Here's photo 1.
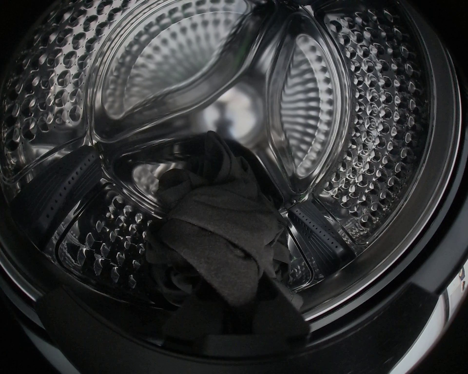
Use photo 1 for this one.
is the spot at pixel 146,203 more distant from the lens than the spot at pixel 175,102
Yes.

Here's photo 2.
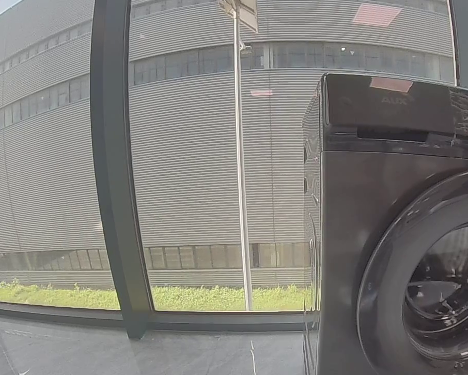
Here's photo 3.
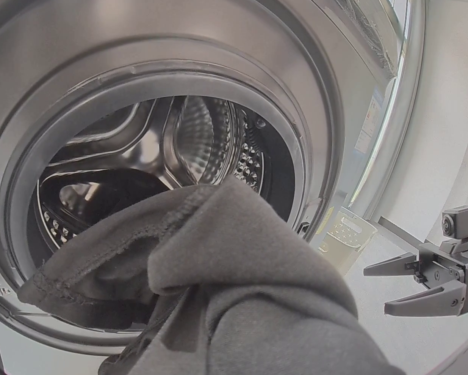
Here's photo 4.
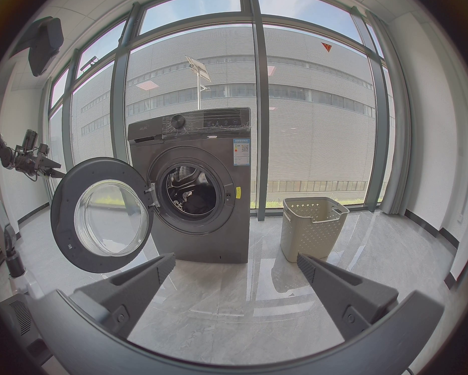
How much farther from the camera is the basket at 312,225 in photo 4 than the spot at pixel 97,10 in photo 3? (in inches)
21.0 inches.

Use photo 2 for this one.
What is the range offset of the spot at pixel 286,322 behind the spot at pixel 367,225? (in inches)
24.9 inches.

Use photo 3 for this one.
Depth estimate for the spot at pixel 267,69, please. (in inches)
5.7 inches.

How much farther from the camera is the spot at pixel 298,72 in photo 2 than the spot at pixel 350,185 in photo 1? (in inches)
32.1 inches.

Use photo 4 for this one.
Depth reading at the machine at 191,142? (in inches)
19.9 inches.

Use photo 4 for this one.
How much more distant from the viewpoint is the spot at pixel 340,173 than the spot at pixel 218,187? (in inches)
22.0 inches.

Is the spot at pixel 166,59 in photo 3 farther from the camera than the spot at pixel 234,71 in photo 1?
No.

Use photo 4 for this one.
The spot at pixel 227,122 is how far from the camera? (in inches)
18.7 inches.

